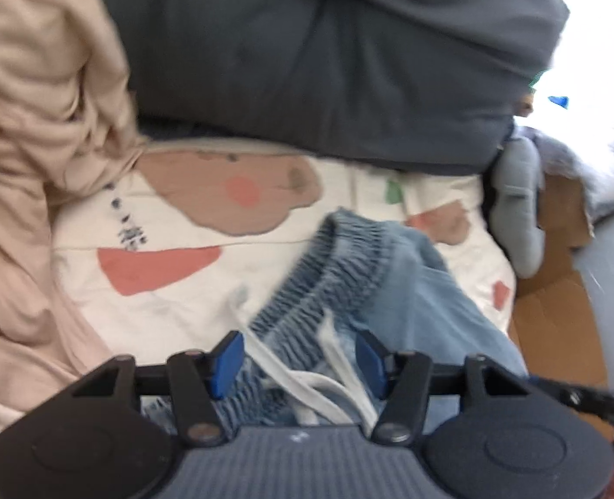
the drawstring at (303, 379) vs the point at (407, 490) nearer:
The point at (407, 490)
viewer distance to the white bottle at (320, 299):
No white bottle in this image
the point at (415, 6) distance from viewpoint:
249 mm
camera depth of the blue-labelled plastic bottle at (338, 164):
Not visible
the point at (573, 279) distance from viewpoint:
586 mm
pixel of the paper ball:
Not visible
